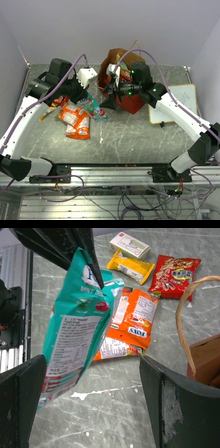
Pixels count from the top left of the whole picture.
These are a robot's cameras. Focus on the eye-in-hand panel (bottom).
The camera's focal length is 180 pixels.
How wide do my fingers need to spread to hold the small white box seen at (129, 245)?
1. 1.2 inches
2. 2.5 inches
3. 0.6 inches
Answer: 2
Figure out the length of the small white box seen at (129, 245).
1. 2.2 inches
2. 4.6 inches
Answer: 2
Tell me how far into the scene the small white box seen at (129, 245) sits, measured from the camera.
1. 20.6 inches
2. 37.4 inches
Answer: 1
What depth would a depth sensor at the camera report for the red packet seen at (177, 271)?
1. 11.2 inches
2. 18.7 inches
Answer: 2
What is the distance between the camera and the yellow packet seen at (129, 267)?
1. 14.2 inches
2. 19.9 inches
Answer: 2
